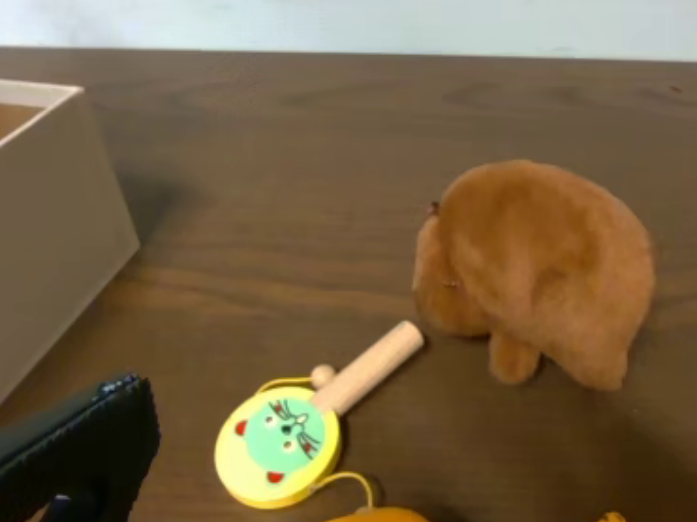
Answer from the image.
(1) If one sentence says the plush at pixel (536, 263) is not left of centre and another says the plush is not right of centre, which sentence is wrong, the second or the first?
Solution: The second.
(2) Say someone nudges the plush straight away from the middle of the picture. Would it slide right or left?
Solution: Right.
